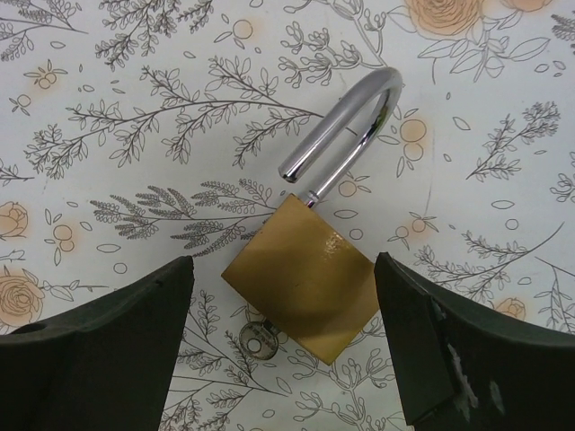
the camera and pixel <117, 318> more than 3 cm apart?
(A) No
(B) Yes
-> (B) Yes
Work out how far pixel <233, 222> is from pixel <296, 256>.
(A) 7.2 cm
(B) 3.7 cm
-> (B) 3.7 cm
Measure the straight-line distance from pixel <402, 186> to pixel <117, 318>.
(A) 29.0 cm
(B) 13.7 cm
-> (B) 13.7 cm
